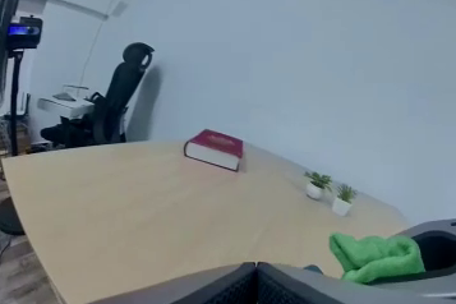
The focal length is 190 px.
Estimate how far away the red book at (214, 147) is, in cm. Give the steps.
Real span ≈ 17.3 cm
Edges: (188, 140), (242, 156)
Span in the image = √((242 - 188)² + (156 - 140)²) = 56 px
Depth = focal length × real span / span in the image = 190 × 17.3 / 56 = 58.7 cm
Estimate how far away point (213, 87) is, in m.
1.233
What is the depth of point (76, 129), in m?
1.052
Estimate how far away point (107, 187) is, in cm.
30.1
